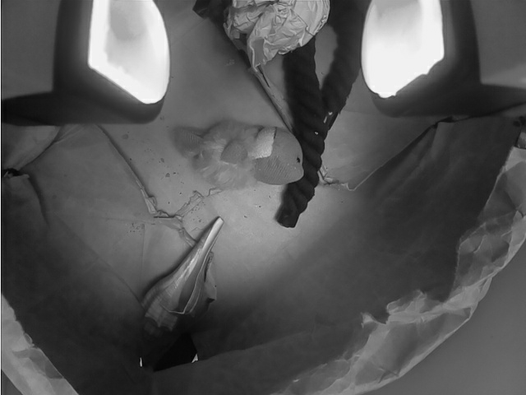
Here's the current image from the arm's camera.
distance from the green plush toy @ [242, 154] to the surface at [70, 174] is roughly 4.7 inches
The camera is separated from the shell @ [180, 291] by 6.8 inches.
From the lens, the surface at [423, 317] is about 4.0 inches away.
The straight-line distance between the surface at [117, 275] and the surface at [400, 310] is 7.1 inches.
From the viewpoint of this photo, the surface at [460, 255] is 4.0 inches away.
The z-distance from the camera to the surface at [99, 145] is 6.8 inches.
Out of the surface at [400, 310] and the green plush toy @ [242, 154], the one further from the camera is the green plush toy @ [242, 154].
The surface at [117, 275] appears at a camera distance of 7.3 inches.
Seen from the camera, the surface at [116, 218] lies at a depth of 7.1 inches.
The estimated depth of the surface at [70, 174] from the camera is 6.7 inches.
